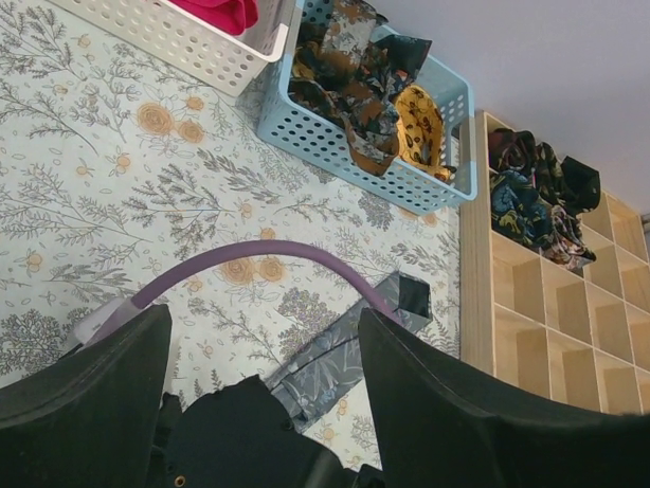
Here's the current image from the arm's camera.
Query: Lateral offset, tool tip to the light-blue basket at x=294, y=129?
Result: Roughly 2.6 cm to the right.
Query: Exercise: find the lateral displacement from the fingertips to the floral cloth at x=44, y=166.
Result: About 20.9 cm to the left, I think.
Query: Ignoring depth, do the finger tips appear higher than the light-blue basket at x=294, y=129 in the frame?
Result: No.
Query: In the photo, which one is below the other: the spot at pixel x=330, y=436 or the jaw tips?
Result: In the photo, the spot at pixel x=330, y=436 is below the jaw tips.
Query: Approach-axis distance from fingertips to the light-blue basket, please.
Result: Roughly 36.2 cm.
